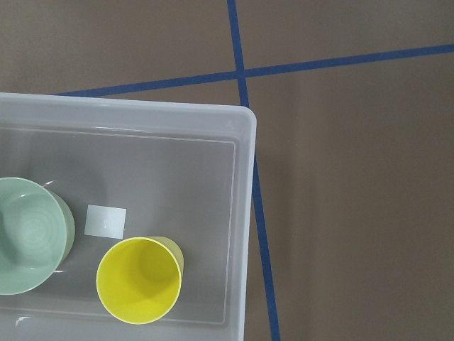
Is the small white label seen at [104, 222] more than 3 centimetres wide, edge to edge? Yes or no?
Yes
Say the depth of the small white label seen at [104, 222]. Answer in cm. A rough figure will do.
39 centimetres
